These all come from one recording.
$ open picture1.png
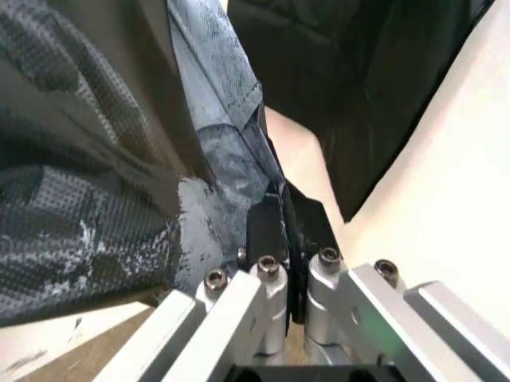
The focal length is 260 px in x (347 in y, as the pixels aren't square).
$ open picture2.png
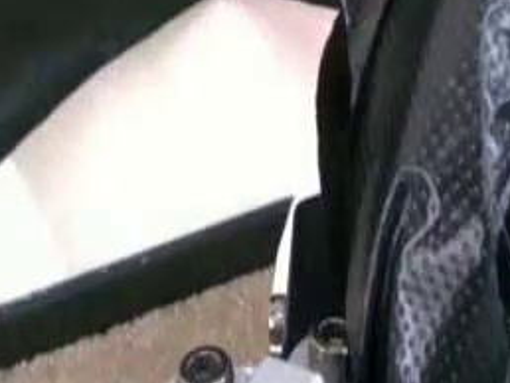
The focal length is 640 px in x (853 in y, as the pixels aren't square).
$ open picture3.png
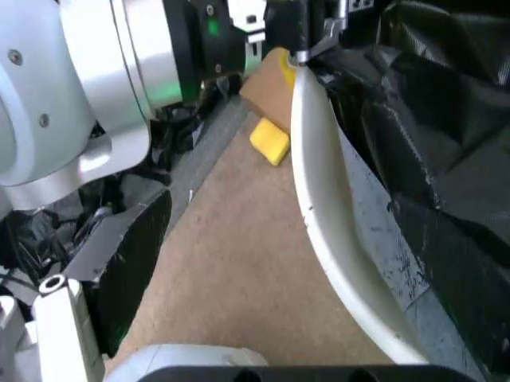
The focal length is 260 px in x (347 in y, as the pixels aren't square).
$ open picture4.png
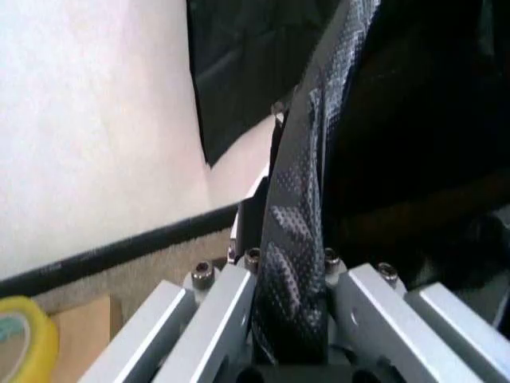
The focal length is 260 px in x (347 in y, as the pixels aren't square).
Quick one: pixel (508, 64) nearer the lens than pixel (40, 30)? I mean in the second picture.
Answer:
yes
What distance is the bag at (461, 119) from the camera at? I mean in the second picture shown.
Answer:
8.4cm or so.
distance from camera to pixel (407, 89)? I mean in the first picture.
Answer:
About 23.6cm.
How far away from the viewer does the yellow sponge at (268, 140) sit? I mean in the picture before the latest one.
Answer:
67.3cm from the camera.
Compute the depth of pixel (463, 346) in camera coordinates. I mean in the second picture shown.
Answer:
Somewhere near 8.4cm.
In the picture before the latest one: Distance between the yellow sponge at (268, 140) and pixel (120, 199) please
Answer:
I get 72.6cm.
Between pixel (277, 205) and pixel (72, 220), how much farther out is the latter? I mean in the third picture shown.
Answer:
35.7cm.
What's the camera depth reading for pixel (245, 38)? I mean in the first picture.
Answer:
Around 37.9cm.
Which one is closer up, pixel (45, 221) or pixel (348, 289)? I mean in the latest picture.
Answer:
Closer: pixel (348, 289)
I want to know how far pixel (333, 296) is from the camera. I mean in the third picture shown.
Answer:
It's roughly 50.3cm from the lens.
